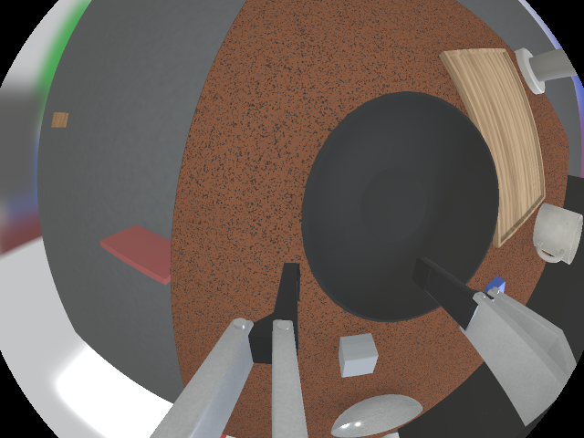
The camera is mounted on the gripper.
**Question:** left or right for the cube near <357, 355>
A. left
B. right
**Answer:** B.

**Question:** left or right for the bowl near <398, 203>
A. left
B. right
**Answer:** B.

**Question:** left or right for the tray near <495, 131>
A. right
B. left
**Answer:** A.

**Question:** left or right for the spot at pixel <254, 102>
A. right
B. left
**Answer:** B.

**Question:** left or right for the spot at pixel <441, 263>
A. right
B. left
**Answer:** A.

**Question:** left or right for the spot at pixel <381, 43>
A. left
B. right
**Answer:** B.

**Question:** Robot, how far up or down in your own frame do you need to shift to line up with the bowl near <398, 203>?
A. down: 3.6 cm
B. up: 3.6 cm
**Answer:** B.

**Question:** How far forward, along the gripper's axis, is the tray from the tips of the jaws?
A. 5.5 cm
B. 2.6 cm
**Answer:** A.

